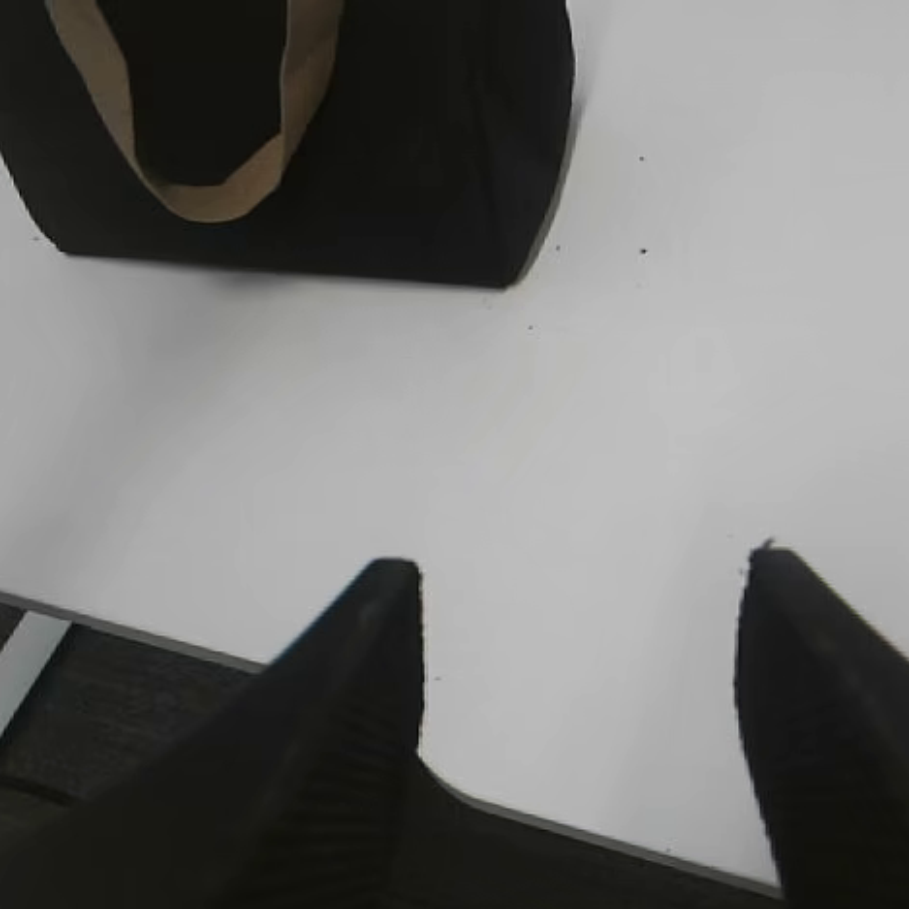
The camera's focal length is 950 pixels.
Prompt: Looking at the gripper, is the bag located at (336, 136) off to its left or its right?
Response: Left.

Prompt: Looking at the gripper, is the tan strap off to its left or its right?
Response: Left.

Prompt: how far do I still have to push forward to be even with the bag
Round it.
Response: About 14 inches.

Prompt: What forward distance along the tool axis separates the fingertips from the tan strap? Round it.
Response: About 14 inches.

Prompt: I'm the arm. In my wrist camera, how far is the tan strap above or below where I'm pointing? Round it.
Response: Up: 2 inches.

